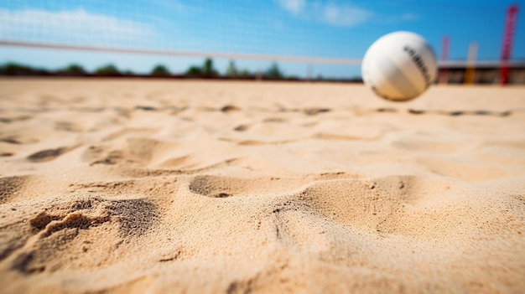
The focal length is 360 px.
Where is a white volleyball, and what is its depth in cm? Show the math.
Pixel: (399, 66)
Edges: (361, 74), (435, 58)
Span in pixels = sqrt((435 - 361)^2 + (74 - 58)^2) = 76 px
True span: about 21.0 cm
Depth = focal length * true span / span in pixels = 360 * 21.0 / 76 = 99.5 cm
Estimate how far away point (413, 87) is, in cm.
99.1
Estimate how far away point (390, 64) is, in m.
0.981
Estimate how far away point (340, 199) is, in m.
0.484
